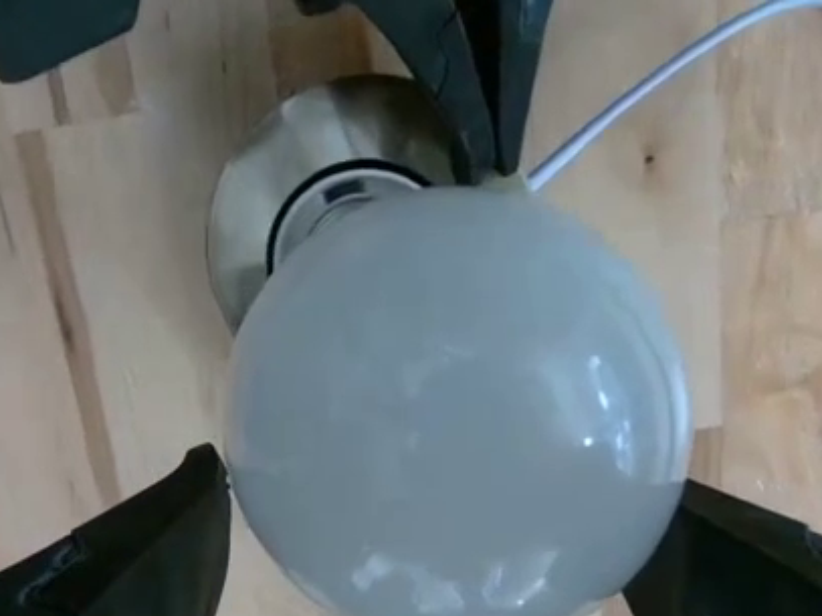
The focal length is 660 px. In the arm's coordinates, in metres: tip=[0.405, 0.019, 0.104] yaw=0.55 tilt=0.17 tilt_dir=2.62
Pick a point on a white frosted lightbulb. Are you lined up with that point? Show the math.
White frosted lightbulb: pixel (457, 404)
Spot straight below the gripper: (421, 478)
Gap right in the picture ~ 0.004 m
Gap up in the picture ~ 0.021 m
Picture right, in the arm's axes = (cos(yaw), sin(yaw)) = (cos(0.55), sin(0.55)) = (0.853, 0.523)
Picture up, in the arm's axes = (-sin(yaw), cos(yaw)) = (-0.523, 0.853)
Move = gap right * picture right + gap up * picture up = 0.004 * (0.853, 0.523) + 0.021 * (-0.523, 0.853) = (-0.008, 0.020) m
New position = tip + move = (0.405, 0.019) + (-0.008, 0.020) = (0.397, 0.039) m
Distance to move = sqrt((-0.008)**2 + 0.020**2) = 0.022 m
Lined up (within 0.02 m)? 0.022 >= 0.02, so no
